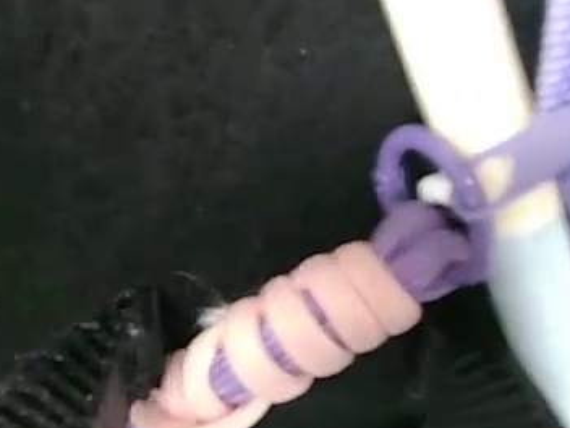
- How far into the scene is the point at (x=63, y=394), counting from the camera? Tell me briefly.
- About 0.101 meters.
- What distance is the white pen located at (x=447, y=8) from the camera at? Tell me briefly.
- Close to 0.104 meters.
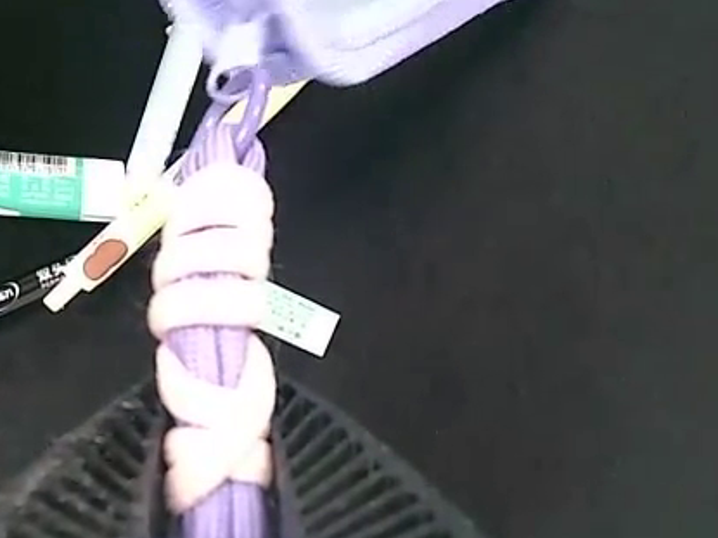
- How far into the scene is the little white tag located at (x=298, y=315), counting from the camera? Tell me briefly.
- About 0.266 meters.
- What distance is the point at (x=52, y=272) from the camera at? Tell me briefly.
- Close to 0.239 meters.
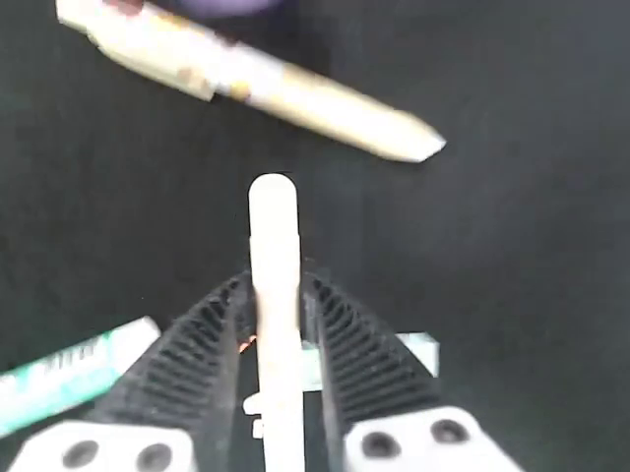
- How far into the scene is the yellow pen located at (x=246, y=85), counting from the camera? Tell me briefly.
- About 0.161 meters.
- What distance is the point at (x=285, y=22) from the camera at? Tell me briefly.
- Close to 0.165 meters.
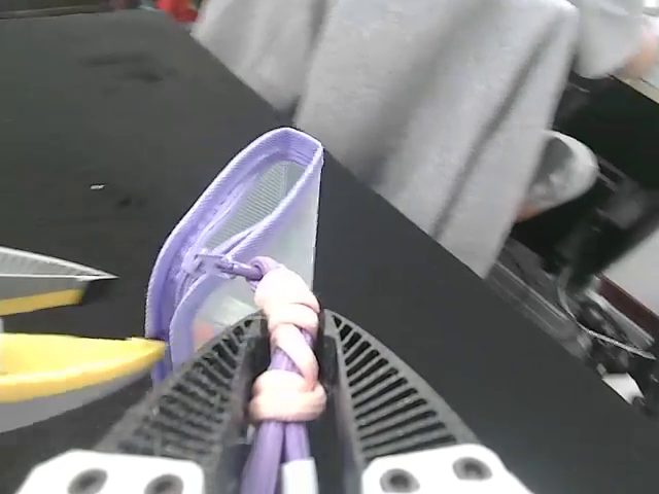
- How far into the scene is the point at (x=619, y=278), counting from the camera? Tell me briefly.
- About 1.822 meters.
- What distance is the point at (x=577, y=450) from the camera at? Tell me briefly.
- Close to 0.394 meters.
